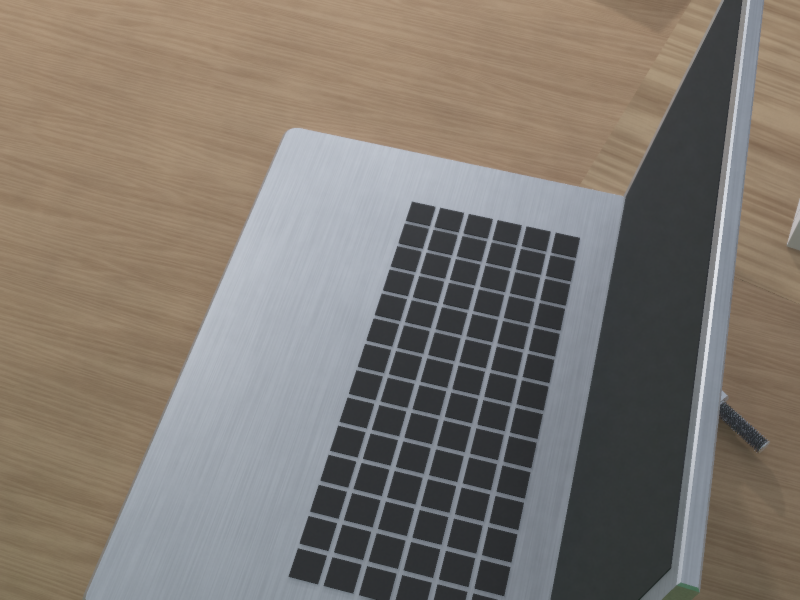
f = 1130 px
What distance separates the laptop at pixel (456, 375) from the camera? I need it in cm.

Close to 66.1 centimeters.

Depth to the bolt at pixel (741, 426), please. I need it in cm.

Roughly 64.9 centimeters from the viewpoint.

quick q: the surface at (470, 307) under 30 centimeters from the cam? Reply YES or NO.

NO

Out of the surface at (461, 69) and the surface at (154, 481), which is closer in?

Closer: the surface at (154, 481)

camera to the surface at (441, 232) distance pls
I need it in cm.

Roughly 72.1 centimeters from the viewpoint.

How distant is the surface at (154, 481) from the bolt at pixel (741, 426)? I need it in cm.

Somewhere around 33.3 centimeters.

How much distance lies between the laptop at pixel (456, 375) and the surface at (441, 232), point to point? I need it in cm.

~10.6 centimeters

